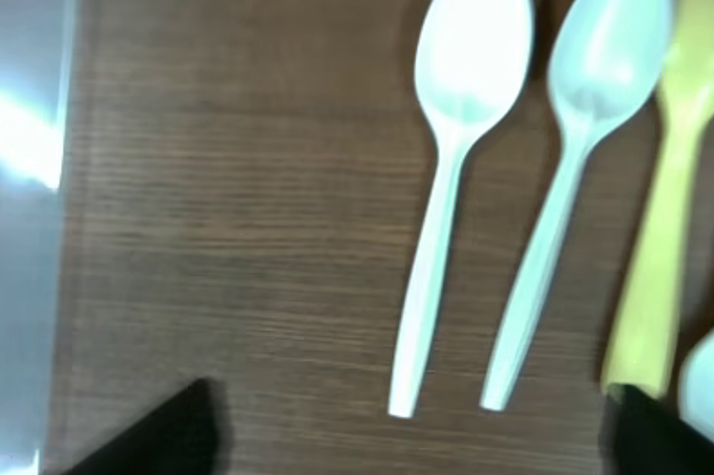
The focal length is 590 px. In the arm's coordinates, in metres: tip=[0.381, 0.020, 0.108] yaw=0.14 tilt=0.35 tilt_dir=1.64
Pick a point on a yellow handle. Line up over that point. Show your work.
Yellow handle: at (642, 340)
Going straight down, the gripper lands at: (406, 263)
Offset right in the picture ≈ 0.084 m
Offset up in the picture ≈ -0.025 m
Picture right, in the arm's axes = (cos(yaw), sin(yaw)) = (cos(0.14), sin(0.14)) = (0.990, 0.140)
Picture up, in the arm's axes = (-sin(yaw), cos(yaw)) = (-0.140, 0.990)
Move = offset right · picture right + offset up · picture up = 0.084 · (0.990, 0.140) + (-0.025) · (-0.140, 0.990) = (0.087, -0.013) m
New position = tip + move = (0.381, 0.020) + (0.087, -0.013) = (0.468, 0.007) m
Distance to move = √(0.087² + (-0.013)²) = 0.088 m
Lined up already (within 0.02 m)? 0.088 ≥ 0.02, so no
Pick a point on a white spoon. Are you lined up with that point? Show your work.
White spoon: at (474, 53)
Going straight down, the gripper lands at: (406, 263)
Offset right in the picture ≈ 0.021 m
Offset up in the picture ≈ 0.074 m
Picture right, in the arm's axes = (cos(yaw), sin(yaw)) = (cos(0.14), sin(0.14)) = (0.990, 0.140)
Picture up, in the arm's axes = (-sin(yaw), cos(yaw)) = (-0.140, 0.990)
Move = offset right · picture right + offset up · picture up = 0.021 · (0.990, 0.140) + 0.074 · (-0.140, 0.990) = (0.010, 0.076) m
New position = tip + move = (0.381, 0.020) + (0.010, 0.076) = (0.391, 0.096) m
Distance to move = √(0.010² + 0.076²) = 0.077 m
Lined up (within 0.02 m)? 0.077 ≥ 0.02, so no
